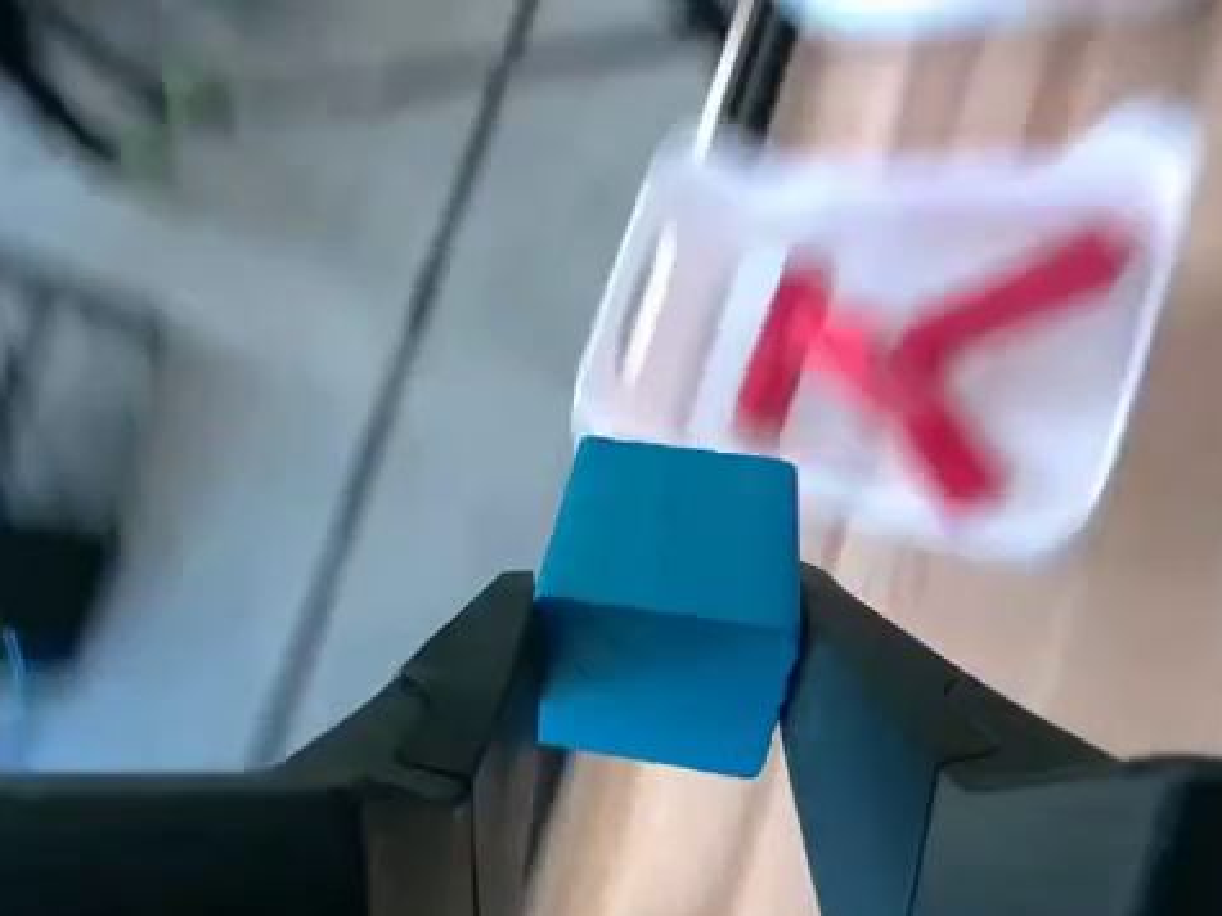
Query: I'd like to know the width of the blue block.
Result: 0.029 meters
